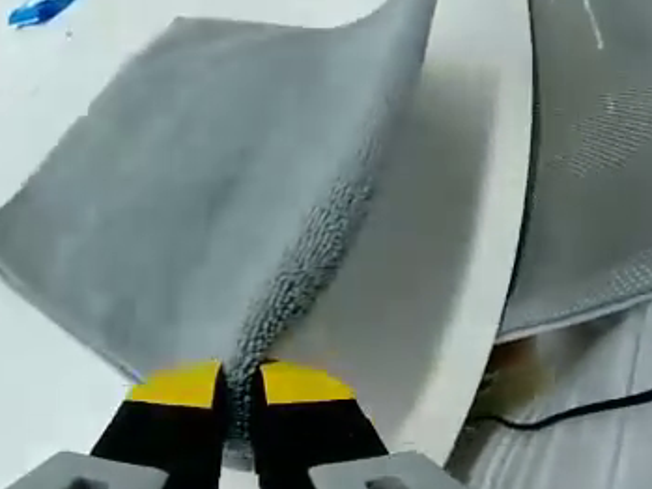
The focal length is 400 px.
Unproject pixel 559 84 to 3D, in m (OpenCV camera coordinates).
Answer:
(0.220, -0.130, 0.293)

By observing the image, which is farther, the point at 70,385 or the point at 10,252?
the point at 10,252

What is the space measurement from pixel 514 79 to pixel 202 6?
0.375 meters

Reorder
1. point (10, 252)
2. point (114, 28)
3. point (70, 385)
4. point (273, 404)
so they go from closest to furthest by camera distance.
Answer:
point (273, 404)
point (70, 385)
point (10, 252)
point (114, 28)

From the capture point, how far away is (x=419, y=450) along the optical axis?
20.0 centimetres

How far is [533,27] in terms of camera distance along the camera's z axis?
36.5 cm

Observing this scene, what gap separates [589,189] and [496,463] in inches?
8.11

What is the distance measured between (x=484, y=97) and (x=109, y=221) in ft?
1.086

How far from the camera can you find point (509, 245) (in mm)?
253

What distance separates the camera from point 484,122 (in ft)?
0.989

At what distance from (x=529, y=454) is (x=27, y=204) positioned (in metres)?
0.447

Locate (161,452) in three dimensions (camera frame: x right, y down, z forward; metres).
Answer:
(-0.029, 0.042, 0.065)

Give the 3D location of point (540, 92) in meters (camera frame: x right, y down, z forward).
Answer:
(0.209, -0.130, 0.313)

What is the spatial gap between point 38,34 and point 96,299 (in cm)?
50.7

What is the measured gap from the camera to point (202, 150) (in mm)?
297

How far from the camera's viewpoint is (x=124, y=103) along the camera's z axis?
0.331 metres

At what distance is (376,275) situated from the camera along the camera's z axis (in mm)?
249

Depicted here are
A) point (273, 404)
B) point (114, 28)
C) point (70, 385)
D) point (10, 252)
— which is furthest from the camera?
point (114, 28)

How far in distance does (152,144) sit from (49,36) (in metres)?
0.366

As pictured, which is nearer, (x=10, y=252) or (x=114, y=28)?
(x=10, y=252)

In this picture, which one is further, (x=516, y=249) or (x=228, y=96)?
(x=228, y=96)

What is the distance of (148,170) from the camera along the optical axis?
0.291m

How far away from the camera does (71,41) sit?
0.406 metres
